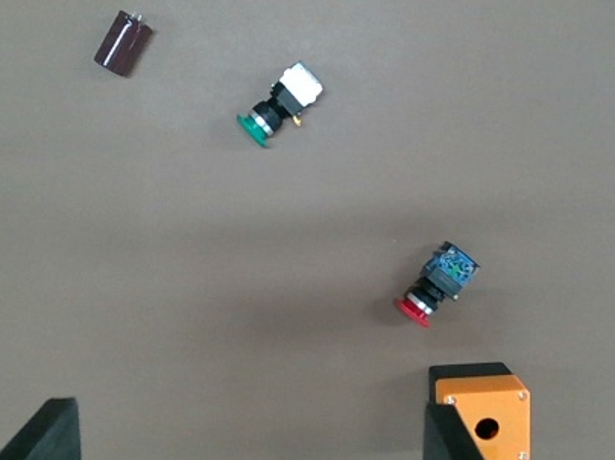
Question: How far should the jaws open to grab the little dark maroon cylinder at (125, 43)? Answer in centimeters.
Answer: 3.3

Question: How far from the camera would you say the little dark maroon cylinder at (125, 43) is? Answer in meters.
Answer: 0.519

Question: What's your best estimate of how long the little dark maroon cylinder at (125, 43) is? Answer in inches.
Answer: 2.2

